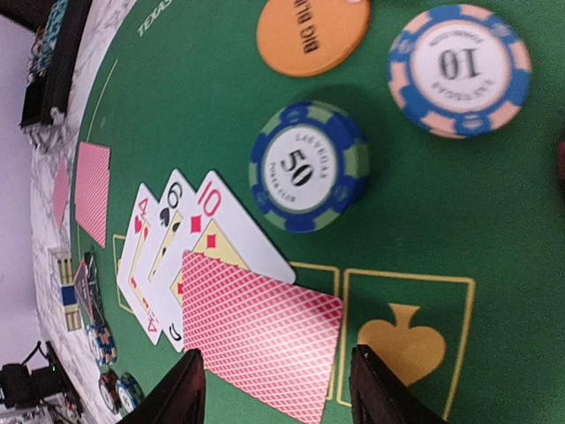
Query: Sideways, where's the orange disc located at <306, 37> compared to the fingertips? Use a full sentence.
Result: Compared with the fingertips, the orange disc located at <306, 37> sits off to the side by 1.1 cm to the right.
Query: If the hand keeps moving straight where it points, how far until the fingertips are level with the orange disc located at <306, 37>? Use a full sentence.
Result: Depth-wise, along the approach, the orange disc located at <306, 37> lies in front of the fingers by 5.7 cm.
